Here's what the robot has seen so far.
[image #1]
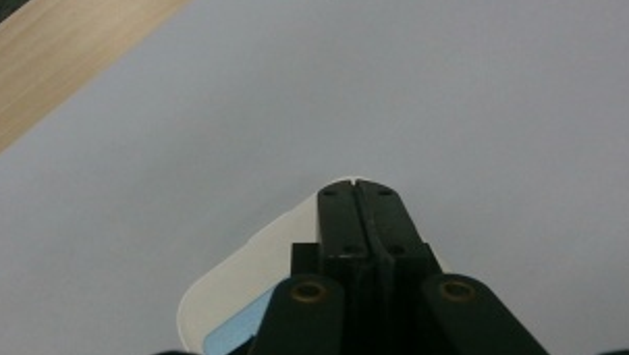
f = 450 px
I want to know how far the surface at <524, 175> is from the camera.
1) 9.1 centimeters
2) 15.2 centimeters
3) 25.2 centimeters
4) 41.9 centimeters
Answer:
2
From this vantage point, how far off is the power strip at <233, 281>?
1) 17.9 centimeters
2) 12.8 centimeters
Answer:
2
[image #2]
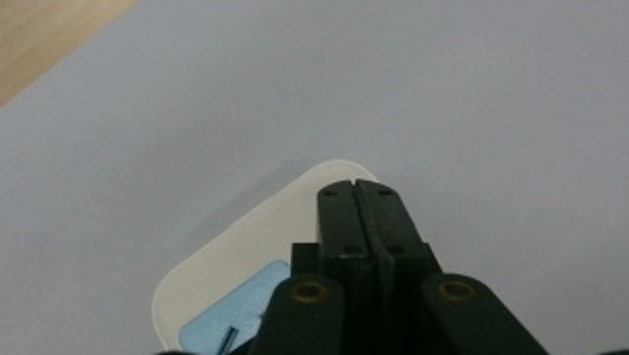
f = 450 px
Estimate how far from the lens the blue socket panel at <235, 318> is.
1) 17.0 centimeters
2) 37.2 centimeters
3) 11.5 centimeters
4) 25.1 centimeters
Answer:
3
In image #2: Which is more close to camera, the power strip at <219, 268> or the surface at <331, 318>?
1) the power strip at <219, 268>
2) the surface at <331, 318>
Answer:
2
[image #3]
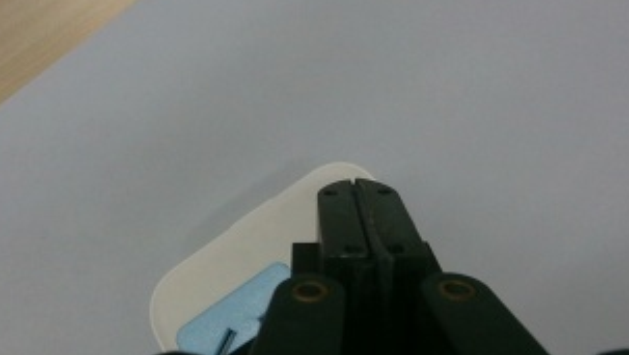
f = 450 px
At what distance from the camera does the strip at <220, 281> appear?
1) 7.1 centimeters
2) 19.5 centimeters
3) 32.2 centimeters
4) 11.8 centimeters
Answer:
4
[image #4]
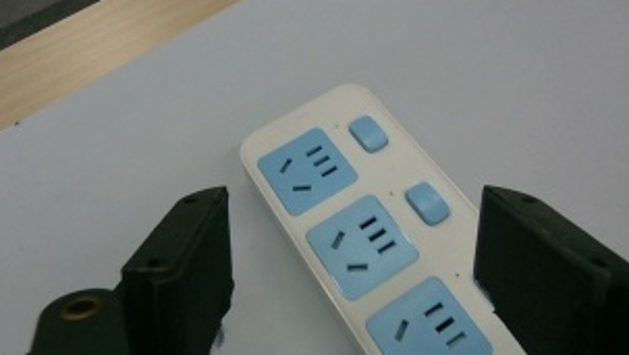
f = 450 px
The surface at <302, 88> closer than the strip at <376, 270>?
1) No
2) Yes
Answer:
1
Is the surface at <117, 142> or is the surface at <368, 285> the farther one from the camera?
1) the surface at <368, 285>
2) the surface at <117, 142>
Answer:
2
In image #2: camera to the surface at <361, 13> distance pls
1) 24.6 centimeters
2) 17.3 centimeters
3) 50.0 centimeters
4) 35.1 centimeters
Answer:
2
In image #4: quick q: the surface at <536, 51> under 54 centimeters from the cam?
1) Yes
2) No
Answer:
1
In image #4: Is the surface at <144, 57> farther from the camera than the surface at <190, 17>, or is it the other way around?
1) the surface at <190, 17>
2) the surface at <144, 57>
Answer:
1
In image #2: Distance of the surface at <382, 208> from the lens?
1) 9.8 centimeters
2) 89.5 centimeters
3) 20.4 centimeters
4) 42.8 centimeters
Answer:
1
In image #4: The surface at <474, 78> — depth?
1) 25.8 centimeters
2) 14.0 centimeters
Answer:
1
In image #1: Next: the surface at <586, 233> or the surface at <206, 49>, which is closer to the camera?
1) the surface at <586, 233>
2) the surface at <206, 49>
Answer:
1
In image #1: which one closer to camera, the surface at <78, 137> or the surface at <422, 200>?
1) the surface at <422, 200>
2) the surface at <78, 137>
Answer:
1
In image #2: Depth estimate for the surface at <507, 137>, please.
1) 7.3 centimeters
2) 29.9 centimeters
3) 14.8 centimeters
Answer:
3
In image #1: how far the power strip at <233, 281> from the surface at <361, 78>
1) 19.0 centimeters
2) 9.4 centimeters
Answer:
2
